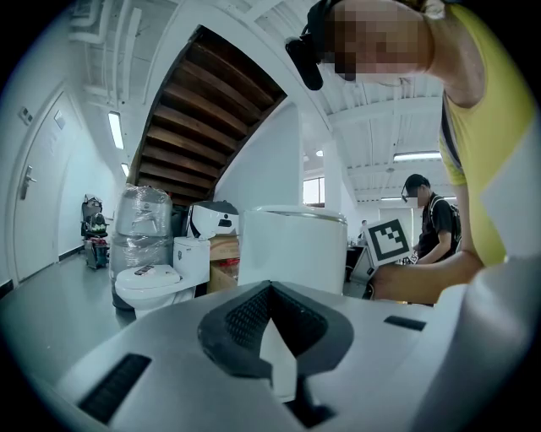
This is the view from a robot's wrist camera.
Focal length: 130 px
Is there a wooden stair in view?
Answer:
yes
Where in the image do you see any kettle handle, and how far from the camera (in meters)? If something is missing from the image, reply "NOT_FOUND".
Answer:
NOT_FOUND
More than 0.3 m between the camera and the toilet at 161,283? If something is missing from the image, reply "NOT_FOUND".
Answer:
yes
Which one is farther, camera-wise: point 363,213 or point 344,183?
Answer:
point 363,213
